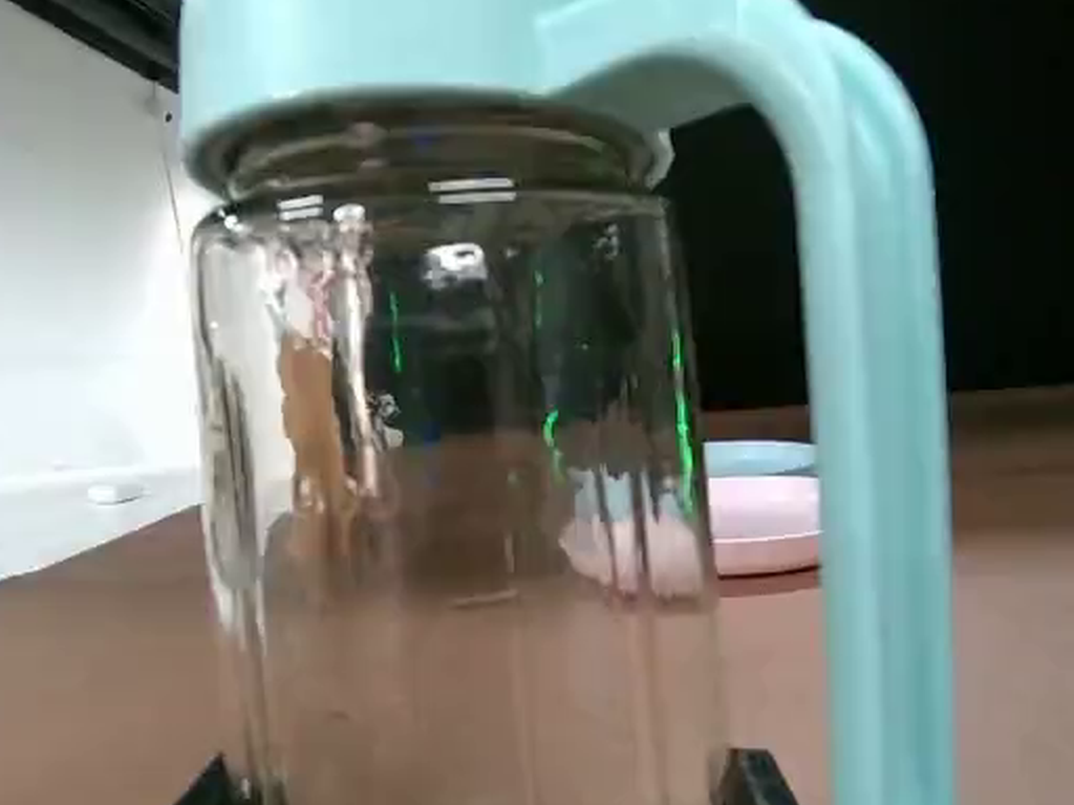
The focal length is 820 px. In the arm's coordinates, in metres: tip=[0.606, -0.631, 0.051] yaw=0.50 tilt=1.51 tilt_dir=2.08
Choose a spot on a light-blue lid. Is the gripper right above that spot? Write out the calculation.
Light-blue lid: pixel (416, 68)
Spot straight below the gripper: below the picture
Error right in the picture ≈ 0.006 m
Error up in the picture ≈ -0.043 m (measured in the arm's xy plane; from this camera angle, the point appears above the landing spot)
Picture right, in the arm's axes = (cos(yaw), sin(yaw)) = (cos(0.50), sin(0.50)) = (0.878, 0.479)
Picture up, in the arm's axes = (-sin(yaw), cos(yaw)) = (-0.479, 0.878)
Move = error right × picture right + error up × picture up = 0.006 × (0.878, 0.479) + (-0.043) × (-0.479, 0.878) = (0.026, -0.035) m
New position = tip + move = (0.606, -0.631) + (0.026, -0.035) = (0.632, -0.666) m
Length of the move = √(0.026² + (-0.035)²) = 0.044 m
Lined up (within 0.02 m)? 0.044 ≥ 0.02, so no
